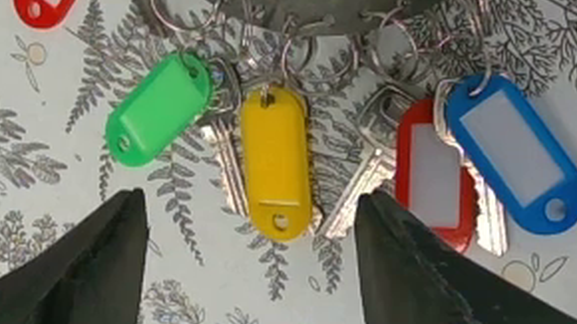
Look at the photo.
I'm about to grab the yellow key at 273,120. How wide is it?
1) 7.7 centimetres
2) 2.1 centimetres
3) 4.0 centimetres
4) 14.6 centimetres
2

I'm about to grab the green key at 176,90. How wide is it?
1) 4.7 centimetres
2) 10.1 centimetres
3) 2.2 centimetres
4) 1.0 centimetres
3

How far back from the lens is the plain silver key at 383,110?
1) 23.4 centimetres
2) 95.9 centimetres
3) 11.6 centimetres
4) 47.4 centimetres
1

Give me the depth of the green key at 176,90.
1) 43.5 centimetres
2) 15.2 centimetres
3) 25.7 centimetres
3

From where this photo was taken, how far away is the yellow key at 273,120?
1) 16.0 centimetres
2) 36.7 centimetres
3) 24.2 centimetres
3

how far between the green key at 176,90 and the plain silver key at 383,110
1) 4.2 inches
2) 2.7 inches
2

